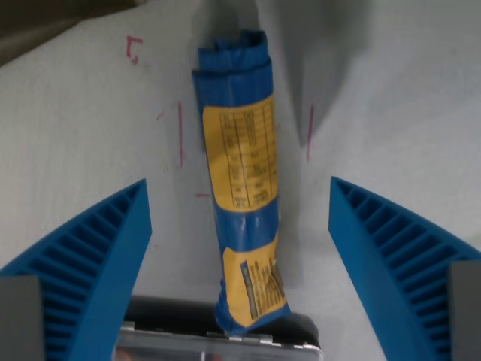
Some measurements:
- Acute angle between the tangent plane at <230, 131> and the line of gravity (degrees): 72 deg
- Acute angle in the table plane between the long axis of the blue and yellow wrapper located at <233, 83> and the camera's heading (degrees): 3 deg
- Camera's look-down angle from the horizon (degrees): 66 deg
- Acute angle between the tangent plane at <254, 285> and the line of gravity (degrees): 81 deg
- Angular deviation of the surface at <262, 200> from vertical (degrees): 61 deg
